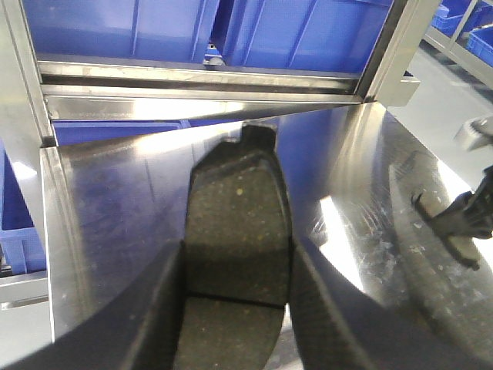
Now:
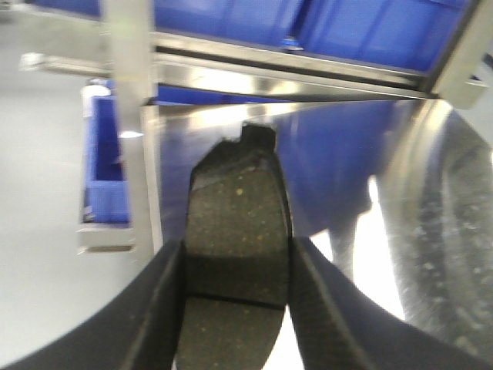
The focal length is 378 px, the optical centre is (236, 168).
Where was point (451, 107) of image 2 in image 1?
[387, 110]
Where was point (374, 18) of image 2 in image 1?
[300, 23]
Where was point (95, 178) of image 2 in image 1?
[4, 228]
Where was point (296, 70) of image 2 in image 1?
[220, 87]
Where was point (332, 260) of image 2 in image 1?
hidden
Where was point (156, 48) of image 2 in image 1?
[46, 80]
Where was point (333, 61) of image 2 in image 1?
[261, 73]
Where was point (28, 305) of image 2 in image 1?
out of view
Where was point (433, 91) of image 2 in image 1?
[368, 93]
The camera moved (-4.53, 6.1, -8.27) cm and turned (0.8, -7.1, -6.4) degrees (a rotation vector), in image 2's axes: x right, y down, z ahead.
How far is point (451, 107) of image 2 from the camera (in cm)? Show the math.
Same point in image 1: (387, 110)
Lens distortion: small
Corrected for the turn = (387, 110) rotated by (-0.8, 7.1, 6.4) degrees = (450, 133)
Disparity in y = 133 - 107 = 26 px
Pixels from centre = 133 - 168 = -35 px
Depth = (focal length * move down - pixels from centre * move ahead) / disparity = (378 * 6.1 - (-35) * (-8.27)) / 26 = (2305.8 - 289.45) / 26 = 2016.35 / 26 = 77.6 cm
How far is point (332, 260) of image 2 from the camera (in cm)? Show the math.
Same point in image 1: hidden, so can't triangulate
Estimated depth ≈ 46.2 cm
